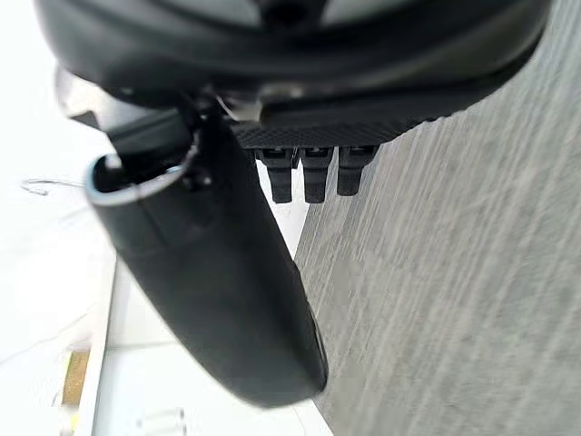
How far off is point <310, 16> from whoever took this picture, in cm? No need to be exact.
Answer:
4 centimetres.
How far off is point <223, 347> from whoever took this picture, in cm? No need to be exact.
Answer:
6 centimetres.
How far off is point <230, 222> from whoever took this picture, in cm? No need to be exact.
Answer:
5 centimetres.
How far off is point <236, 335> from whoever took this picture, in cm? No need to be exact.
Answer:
6 centimetres.
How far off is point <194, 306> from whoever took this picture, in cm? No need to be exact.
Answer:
6 centimetres.
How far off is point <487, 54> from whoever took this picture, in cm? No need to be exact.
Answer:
5 centimetres.
